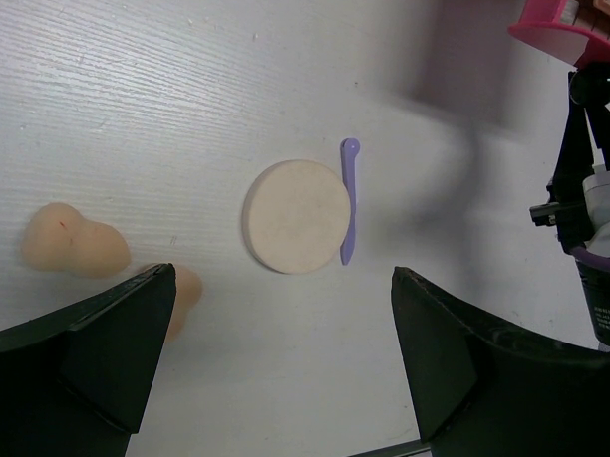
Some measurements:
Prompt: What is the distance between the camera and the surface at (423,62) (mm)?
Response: 346 mm

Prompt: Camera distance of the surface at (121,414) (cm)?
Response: 10.4 cm

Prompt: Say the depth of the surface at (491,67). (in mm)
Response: 389 mm

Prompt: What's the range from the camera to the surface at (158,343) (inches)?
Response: 5.2 in

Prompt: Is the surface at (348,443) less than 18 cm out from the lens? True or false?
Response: False

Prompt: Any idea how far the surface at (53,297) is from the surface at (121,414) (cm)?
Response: 16.9 cm

